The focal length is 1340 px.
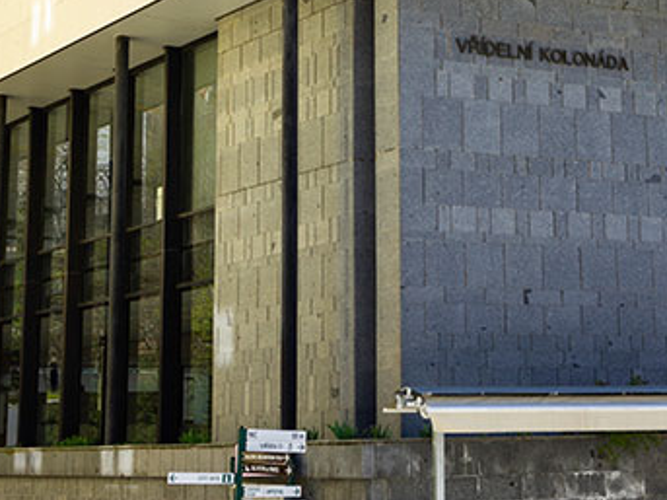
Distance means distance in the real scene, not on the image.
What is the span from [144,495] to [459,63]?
7590mm

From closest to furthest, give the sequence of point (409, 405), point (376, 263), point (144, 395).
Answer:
point (409, 405)
point (376, 263)
point (144, 395)

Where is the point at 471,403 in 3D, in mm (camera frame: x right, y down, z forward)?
(1445, 1598, 14063)

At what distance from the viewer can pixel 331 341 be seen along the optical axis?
17.3m

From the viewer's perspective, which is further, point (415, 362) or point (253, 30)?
point (253, 30)

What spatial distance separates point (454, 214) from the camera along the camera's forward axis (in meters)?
16.8

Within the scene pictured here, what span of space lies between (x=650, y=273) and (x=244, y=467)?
244 inches

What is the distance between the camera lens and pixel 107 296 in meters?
23.8

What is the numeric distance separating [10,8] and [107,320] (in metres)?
6.03

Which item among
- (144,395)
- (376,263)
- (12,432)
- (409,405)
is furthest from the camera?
(12,432)

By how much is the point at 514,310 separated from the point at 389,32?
3876 mm

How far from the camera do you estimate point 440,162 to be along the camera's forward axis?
16854 millimetres

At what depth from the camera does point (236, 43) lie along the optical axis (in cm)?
2040

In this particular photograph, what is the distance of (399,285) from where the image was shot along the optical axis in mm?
16514

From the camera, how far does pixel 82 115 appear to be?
2589 centimetres

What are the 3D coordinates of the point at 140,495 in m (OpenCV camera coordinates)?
(-2.68, 3.44, 19.61)

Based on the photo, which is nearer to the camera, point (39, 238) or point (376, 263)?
point (376, 263)

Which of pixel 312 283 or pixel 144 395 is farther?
pixel 144 395

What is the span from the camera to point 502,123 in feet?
56.6

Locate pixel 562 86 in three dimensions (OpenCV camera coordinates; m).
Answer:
(3.06, -2.18, 17.69)

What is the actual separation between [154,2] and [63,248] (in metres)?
7.33

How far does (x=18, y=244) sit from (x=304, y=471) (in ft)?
44.4

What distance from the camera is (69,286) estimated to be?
80.4 feet
